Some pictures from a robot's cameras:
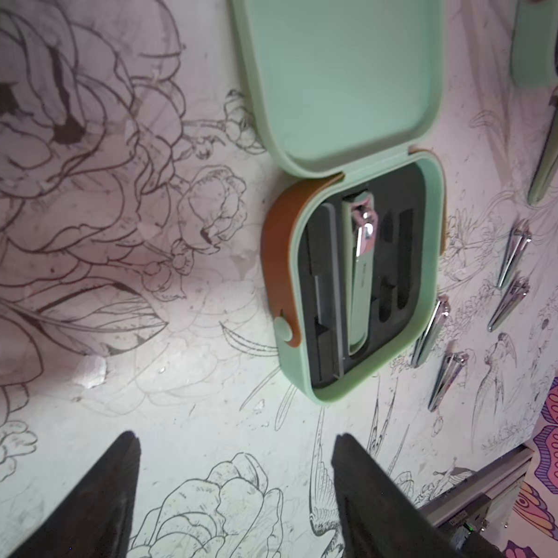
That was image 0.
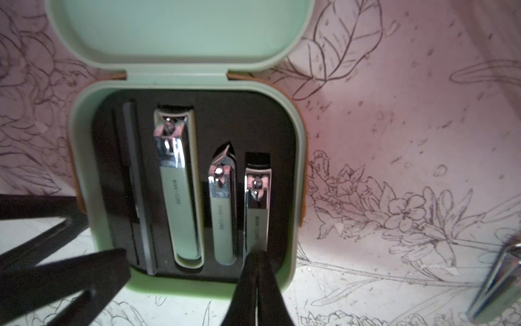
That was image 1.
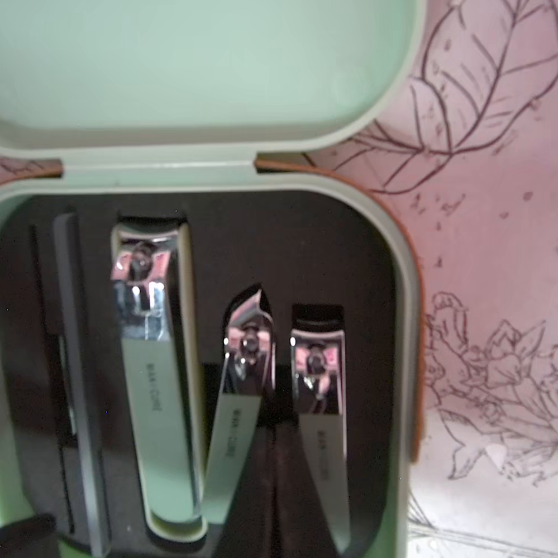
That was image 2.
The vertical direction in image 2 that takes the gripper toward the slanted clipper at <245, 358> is up.
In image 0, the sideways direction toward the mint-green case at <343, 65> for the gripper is right.
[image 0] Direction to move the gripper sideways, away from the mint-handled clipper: left.
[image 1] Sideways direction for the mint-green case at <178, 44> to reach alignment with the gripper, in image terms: right.
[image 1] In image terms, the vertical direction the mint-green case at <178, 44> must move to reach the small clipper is down.
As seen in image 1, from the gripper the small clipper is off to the left.
